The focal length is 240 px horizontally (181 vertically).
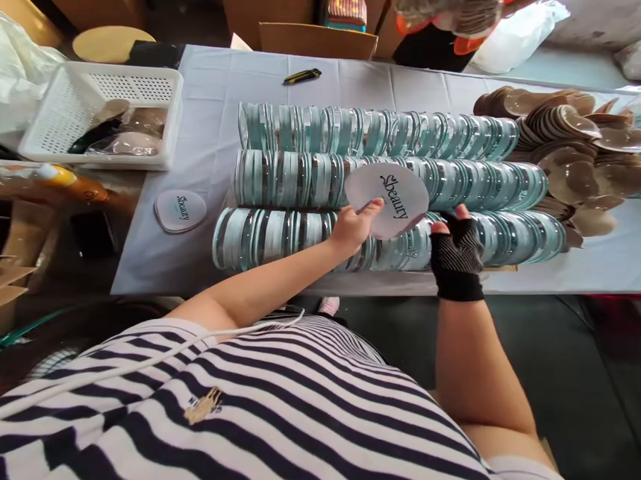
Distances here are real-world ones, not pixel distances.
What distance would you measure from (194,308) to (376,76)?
1178mm

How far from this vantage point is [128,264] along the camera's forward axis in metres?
0.603

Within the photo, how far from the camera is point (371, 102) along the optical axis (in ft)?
2.737

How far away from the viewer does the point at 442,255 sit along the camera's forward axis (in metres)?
0.307

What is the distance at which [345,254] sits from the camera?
362 millimetres

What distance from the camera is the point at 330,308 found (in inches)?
51.05

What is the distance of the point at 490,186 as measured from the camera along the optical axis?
0.503m

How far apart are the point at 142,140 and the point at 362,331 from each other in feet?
4.964

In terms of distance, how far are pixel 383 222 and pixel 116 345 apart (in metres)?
0.352

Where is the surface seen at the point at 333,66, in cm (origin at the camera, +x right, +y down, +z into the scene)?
(5.1, -89.3, 84.5)

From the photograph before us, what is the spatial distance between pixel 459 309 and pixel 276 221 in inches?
12.57

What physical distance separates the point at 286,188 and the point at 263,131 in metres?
0.182

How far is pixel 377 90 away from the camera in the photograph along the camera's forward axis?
856mm

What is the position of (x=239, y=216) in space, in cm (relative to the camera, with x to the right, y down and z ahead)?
(-14.4, -5.5, 41.1)

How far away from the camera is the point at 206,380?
6.88 inches

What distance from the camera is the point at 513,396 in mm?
287

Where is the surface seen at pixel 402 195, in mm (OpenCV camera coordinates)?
(129, -94, 366)
